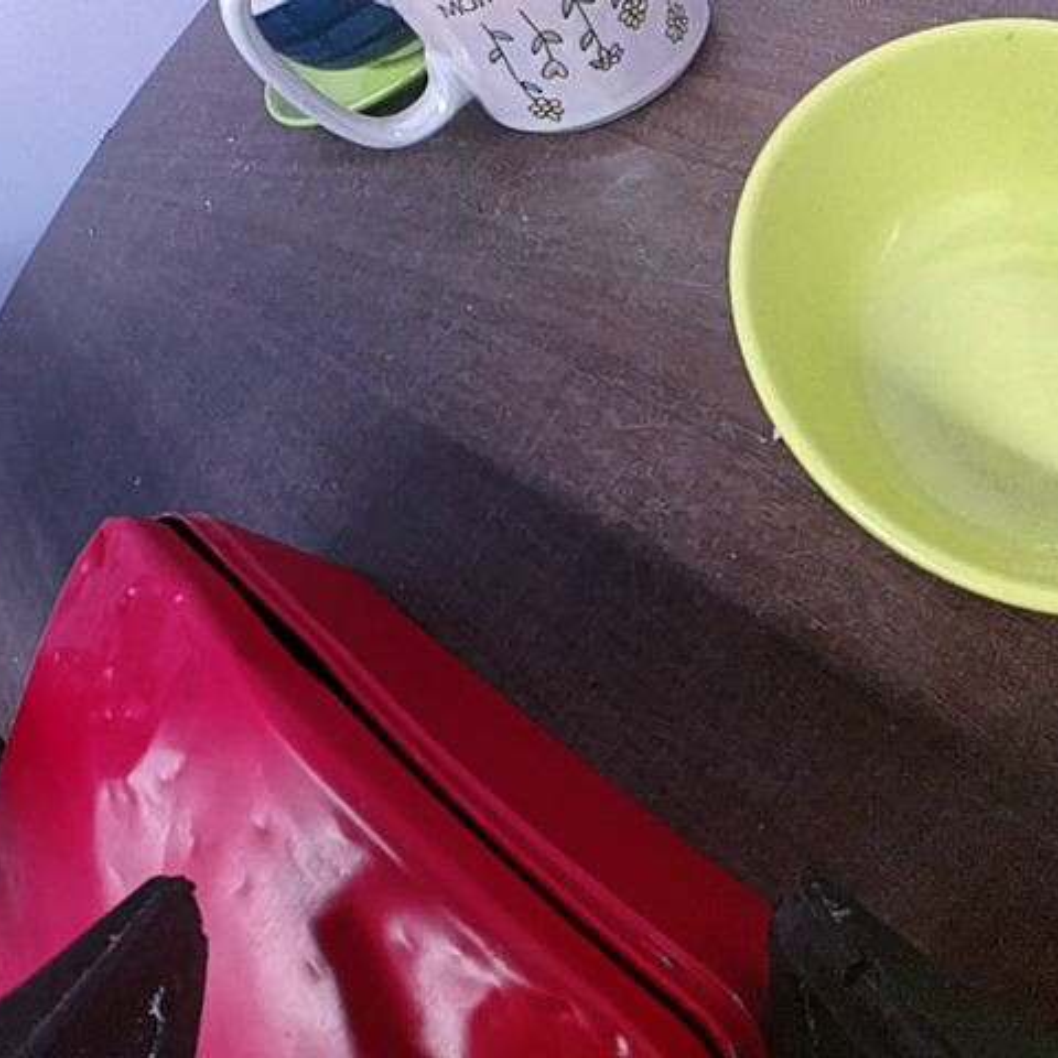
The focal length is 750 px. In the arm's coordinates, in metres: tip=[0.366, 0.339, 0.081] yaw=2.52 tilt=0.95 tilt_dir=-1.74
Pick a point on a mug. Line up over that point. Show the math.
Mug: pixel (549, 65)
Spot straight below the gripper: (481, 924)
Error right in the picture ≈ 0.014 m
Error up in the picture ≈ 0.206 m
Picture right, in the arm's axes = (cos(yaw), sin(yaw)) = (cos(2.52), sin(2.52)) = (-0.813, 0.582)
Picture up, in the arm's axes = (-sin(yaw), cos(yaw)) = (-0.582, -0.813)
Move = error right · picture right + error up · picture up = 0.014 · (-0.813, 0.582) + 0.206 · (-0.582, -0.813) = (-0.131, -0.159) m
Target = tip + move = (0.366, 0.339) + (-0.131, -0.159) = (0.235, 0.180) m
Distance to move = √((-0.131)² + (-0.159)²) = 0.206 m
Lined up already (within 0.02 m)? 0.206 ≥ 0.02, so no
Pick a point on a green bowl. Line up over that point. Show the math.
Green bowl: pixel (946, 276)
Spot straight below the gripper: (481, 924)
Error right in the picture ≈ 0.088 m
Error up in the picture ≈ 0.111 m
Picture right, in the arm's axes = (cos(yaw), sin(yaw)) = (cos(2.52), sin(2.52)) = (-0.813, 0.582)
Picture up, in the arm's axes = (-sin(yaw), cos(yaw)) = (-0.582, -0.813)
Move = error right · picture right + error up · picture up = 0.088 · (-0.813, 0.582) + 0.111 · (-0.582, -0.813) = (-0.136, -0.039) m
Target = tip + move = (0.366, 0.339) + (-0.136, -0.039) = (0.230, 0.300) m
Distance to move = √((-0.136)² + (-0.039)²) = 0.141 m
Lined up already (within 0.02 m)? 0.141 ≥ 0.02, so no
